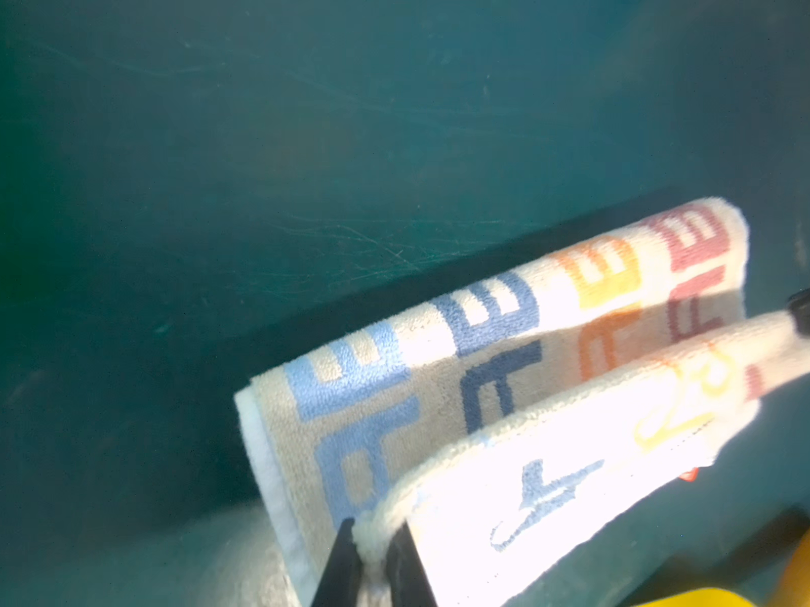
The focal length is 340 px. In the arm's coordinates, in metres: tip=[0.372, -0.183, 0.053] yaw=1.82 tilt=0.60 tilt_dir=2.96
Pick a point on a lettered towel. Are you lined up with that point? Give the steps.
Lettered towel: pixel (346, 416)
Where the gripper would land if lowered vertically: (371, 512)
Gap right in the picture ≈ -0.003 m
Gap up in the picture ≈ 0.020 m
Picture right, in the arm's axes = (cos(yaw), sin(yaw)) = (cos(1.82), sin(1.82)) = (-0.247, 0.969)
Picture up, in the arm's axes = (-sin(yaw), cos(yaw)) = (-0.969, -0.247)
Move = gap right × picture right + gap up × picture up = -0.003 × (-0.247, 0.969) + 0.020 × (-0.969, -0.247) = (-0.019, -0.008) m
Target = tip + move = (0.372, -0.183) + (-0.019, -0.008) = (0.353, -0.191) m
Distance to move = √((-0.019)² + (-0.008)²) = 0.021 m
Lined up (within 0.02 m)? 0.021 ≥ 0.02, so no
